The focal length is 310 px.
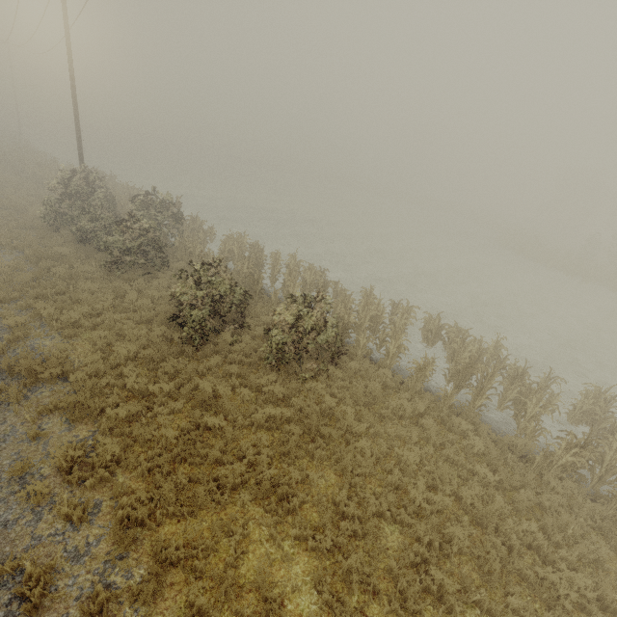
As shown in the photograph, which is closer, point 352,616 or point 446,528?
point 352,616

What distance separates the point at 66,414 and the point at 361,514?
25.0 ft

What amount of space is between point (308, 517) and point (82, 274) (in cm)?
1403

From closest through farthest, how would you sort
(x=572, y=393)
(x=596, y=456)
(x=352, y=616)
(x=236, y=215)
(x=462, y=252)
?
(x=352, y=616) < (x=596, y=456) < (x=572, y=393) < (x=236, y=215) < (x=462, y=252)

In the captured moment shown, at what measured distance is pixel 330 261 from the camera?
23234mm

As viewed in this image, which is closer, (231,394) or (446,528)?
(446,528)

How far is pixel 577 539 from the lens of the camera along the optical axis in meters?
7.17

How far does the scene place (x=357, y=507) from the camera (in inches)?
283

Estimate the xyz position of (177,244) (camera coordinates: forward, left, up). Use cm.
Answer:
(1711, 724, 356)

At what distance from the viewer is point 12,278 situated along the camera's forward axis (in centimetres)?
1262

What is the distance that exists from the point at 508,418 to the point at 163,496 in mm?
11145

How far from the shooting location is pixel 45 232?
1717cm

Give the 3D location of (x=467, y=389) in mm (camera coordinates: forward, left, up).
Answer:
(12125, -6233, -3202)

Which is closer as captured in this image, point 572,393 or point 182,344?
point 182,344

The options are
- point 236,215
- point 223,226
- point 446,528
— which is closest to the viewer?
point 446,528

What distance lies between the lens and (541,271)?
31953 mm

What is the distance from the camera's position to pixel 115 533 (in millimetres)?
5535

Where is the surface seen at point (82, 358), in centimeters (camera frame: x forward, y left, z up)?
(907, 665, -146)

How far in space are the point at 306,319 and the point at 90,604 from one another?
24.6ft

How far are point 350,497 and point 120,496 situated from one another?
5.02m

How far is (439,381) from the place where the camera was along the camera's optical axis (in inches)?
483
